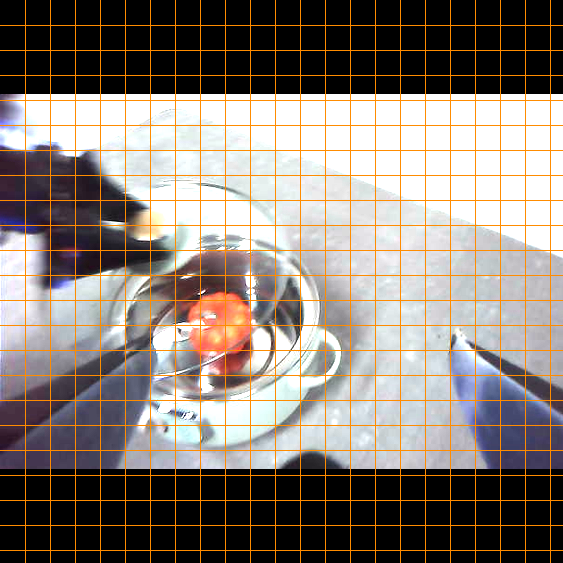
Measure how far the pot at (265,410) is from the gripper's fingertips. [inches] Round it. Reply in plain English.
My estimate: 14 inches.
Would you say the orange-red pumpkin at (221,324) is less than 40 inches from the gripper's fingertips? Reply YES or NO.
YES
